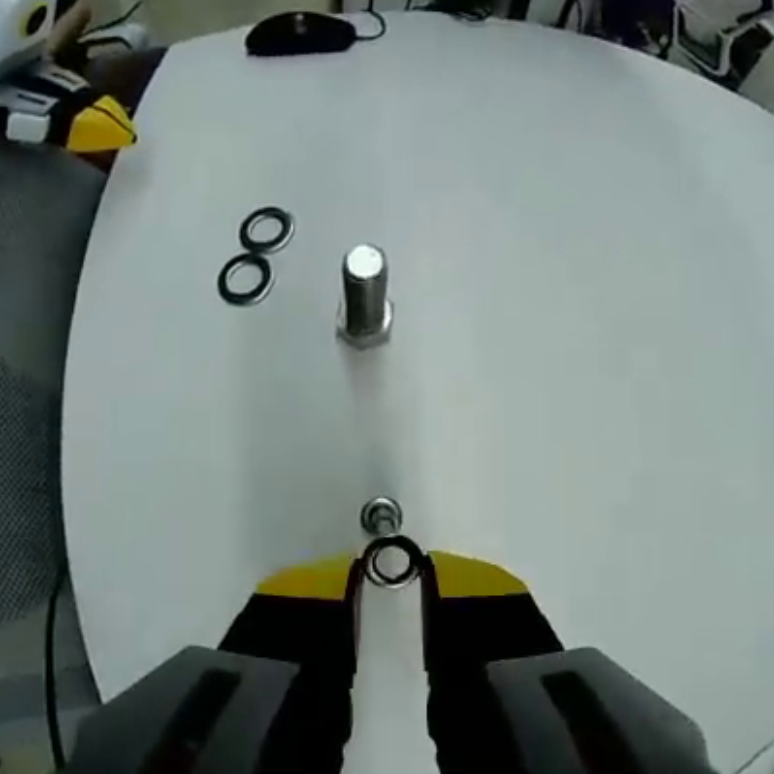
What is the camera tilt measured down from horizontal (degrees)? 76
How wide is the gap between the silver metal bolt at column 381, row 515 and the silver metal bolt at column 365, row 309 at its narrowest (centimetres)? 8
